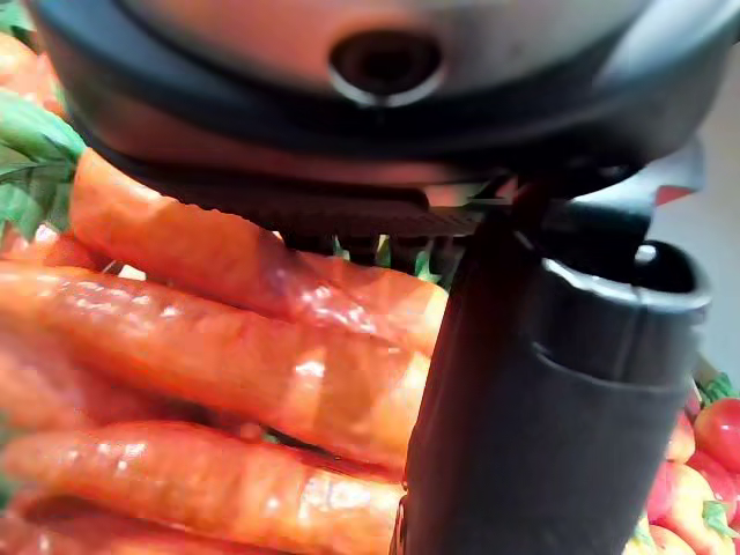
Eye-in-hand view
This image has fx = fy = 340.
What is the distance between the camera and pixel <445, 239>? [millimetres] It's roughly 100 millimetres from the lens.
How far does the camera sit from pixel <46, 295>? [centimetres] 9.0 centimetres, roughly.
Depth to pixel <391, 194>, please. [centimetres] Roughly 6.4 centimetres.
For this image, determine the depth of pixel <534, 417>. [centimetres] That's 4.9 centimetres.
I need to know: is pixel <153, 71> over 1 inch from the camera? Yes.
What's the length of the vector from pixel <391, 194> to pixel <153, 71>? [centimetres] About 3.8 centimetres.
